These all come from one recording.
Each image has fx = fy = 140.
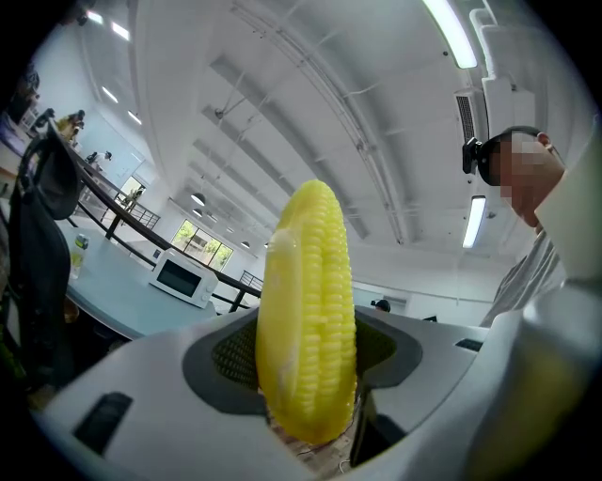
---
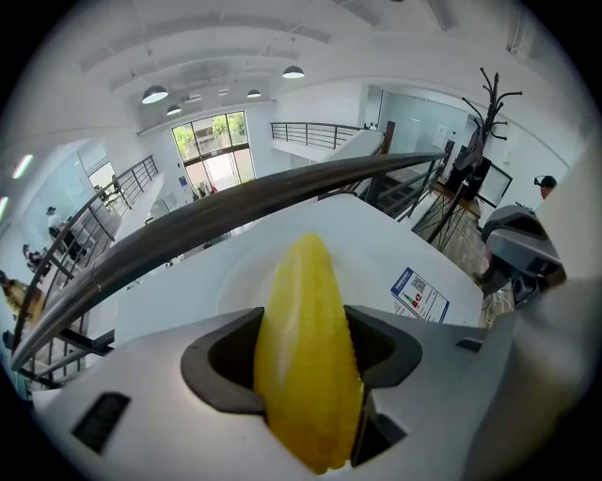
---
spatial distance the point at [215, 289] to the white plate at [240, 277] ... 0.1ft
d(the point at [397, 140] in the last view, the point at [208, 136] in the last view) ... 25.8ft
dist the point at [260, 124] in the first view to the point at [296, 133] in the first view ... 3.0ft
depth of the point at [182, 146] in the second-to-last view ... 10.4ft
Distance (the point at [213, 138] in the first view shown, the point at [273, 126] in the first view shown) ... 7.6ft
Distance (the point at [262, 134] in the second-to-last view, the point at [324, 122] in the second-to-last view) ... 5.1ft
